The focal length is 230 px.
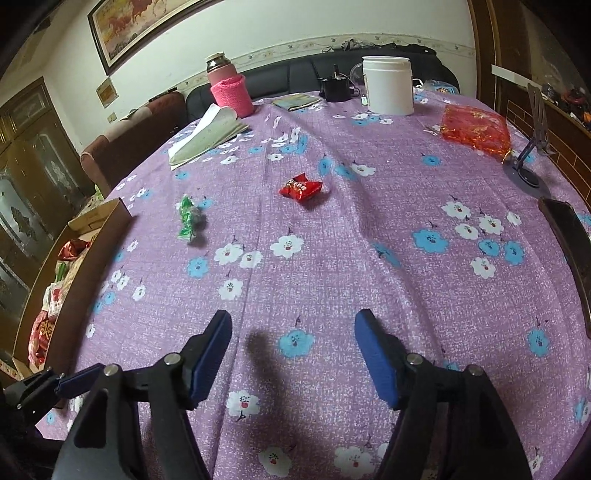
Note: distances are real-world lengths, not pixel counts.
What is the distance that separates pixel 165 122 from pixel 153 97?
0.352m

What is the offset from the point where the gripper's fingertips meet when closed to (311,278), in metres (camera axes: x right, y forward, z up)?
(0.012, 0.021, 0.021)

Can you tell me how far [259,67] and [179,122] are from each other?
29.27 inches

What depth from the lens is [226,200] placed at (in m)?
0.232

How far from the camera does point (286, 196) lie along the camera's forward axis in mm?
210

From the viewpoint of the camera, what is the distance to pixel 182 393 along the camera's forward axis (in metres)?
0.060

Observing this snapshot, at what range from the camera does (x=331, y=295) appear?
0.455 ft

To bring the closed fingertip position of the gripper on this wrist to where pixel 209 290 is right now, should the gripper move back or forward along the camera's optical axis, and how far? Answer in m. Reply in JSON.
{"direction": "forward", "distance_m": 0.035}

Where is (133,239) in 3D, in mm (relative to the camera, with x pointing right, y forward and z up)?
(-206, 244, 19)

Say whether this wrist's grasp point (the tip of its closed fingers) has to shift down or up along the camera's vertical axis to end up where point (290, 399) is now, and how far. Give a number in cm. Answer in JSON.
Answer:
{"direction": "down", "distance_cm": 4.1}

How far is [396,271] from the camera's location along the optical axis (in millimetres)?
134

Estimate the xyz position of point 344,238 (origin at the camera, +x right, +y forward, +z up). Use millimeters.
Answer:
(39, 165, 12)

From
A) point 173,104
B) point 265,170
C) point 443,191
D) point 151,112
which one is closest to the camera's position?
point 443,191

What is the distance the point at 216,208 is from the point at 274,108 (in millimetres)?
309

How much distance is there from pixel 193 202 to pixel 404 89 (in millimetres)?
362

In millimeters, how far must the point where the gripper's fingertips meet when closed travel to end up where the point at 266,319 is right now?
20

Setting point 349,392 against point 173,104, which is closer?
point 349,392

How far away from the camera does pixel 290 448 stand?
85 mm

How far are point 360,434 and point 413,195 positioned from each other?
0.185 meters

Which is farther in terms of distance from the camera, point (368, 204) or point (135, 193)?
point (135, 193)

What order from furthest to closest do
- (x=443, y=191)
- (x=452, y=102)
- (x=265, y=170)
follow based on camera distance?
(x=452, y=102), (x=265, y=170), (x=443, y=191)

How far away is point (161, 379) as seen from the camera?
2.41 inches

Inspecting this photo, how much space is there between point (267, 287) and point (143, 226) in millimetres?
218

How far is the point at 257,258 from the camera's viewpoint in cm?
17.3

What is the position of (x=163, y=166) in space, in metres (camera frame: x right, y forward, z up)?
(-0.260, 0.382, 0.178)

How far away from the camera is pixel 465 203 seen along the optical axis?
0.512 ft

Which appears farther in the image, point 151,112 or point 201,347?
point 151,112
